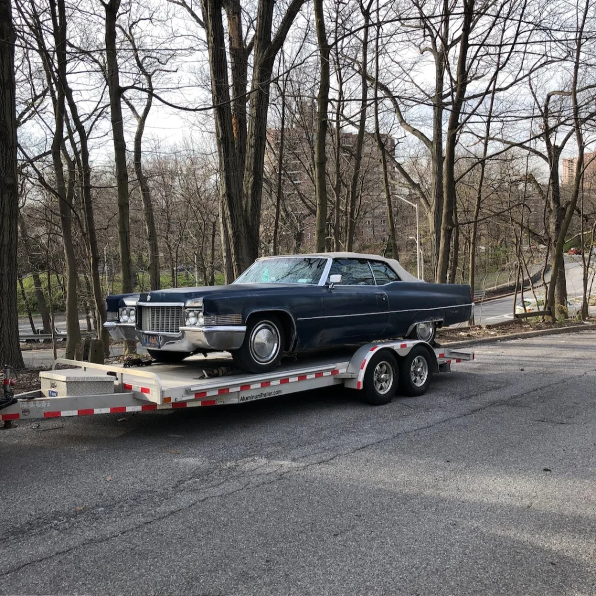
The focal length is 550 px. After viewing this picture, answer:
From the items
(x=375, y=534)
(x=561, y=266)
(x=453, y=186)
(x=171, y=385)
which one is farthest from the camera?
(x=561, y=266)

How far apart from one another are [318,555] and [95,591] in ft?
4.01

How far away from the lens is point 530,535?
351 cm

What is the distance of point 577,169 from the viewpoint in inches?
780

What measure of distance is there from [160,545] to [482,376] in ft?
22.6

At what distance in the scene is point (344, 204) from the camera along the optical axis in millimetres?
29609

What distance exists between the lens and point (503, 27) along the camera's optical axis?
15.6 meters

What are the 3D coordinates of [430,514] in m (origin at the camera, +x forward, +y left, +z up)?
(3.81, -0.92, -1.49)

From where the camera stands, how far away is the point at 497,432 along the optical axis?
19.2 feet

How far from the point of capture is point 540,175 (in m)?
24.6

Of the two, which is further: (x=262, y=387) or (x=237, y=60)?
(x=237, y=60)

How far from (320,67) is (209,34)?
2.90m

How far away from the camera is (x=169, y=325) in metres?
6.01

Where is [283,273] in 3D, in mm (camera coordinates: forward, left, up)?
(7418, 191, 331)

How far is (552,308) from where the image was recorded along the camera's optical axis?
60.6 feet

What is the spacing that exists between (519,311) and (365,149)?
1309 cm

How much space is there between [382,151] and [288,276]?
1338 cm

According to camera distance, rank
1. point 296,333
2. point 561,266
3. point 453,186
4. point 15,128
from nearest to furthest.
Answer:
point 296,333
point 15,128
point 453,186
point 561,266

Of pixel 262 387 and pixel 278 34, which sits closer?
pixel 262 387

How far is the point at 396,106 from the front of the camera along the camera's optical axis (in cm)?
1806

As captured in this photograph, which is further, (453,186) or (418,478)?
(453,186)

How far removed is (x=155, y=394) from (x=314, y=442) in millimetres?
1623

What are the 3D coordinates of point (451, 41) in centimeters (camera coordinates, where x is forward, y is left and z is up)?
(1753, -486, 812)
